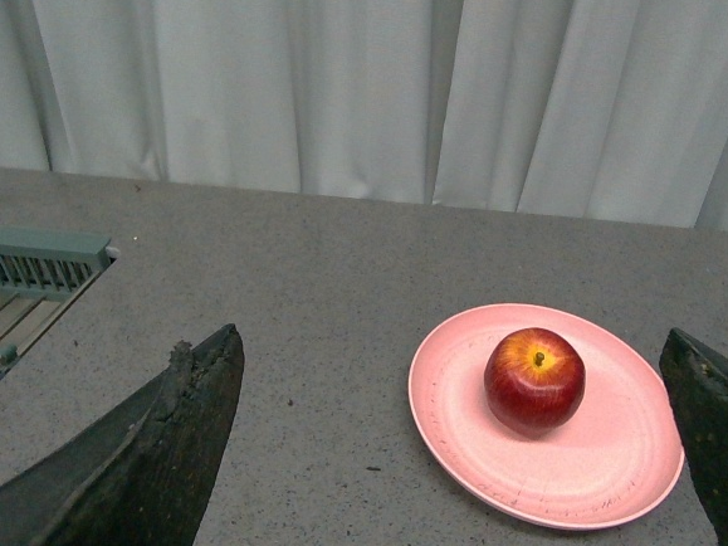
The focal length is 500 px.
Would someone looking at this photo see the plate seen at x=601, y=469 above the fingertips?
No.
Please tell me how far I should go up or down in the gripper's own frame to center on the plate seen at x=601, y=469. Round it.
Down: 0.28 m.
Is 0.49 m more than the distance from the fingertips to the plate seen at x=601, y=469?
Yes.
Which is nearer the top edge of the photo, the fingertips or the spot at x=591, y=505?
The fingertips.
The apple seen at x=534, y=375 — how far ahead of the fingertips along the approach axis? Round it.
About 0.20 m.
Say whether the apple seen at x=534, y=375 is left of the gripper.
No.
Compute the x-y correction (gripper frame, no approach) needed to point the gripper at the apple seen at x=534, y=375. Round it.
Right: 0.09 m, down: 0.20 m.
